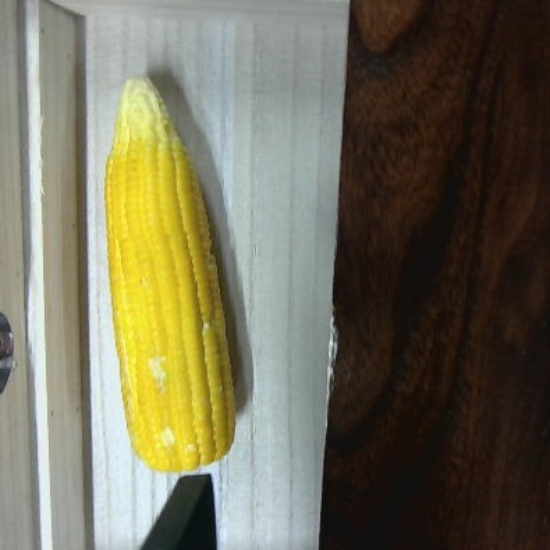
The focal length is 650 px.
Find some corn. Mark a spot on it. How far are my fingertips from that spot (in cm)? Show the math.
Where the fingertips would meet: at (406, 486), depth ≈ 16.0 cm
Corn: at (162, 265), depth ≈ 28.6 cm
Forward = object depth - fingertip depth = 28.6 - 16.0 = 12.6 cm
Right of the fingertips ≈ -9.8 cm
Down from the fingertips ≈ -5.3 cm
Straight-line distance = sqrt(forward^2 + right^2 + down^2) = sqrt(12.6^2 + (-9.8)^2 + (-5.3)^2) = 16.8 cm
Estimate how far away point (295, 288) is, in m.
0.33
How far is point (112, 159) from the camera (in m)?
0.29
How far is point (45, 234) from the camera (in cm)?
29.3
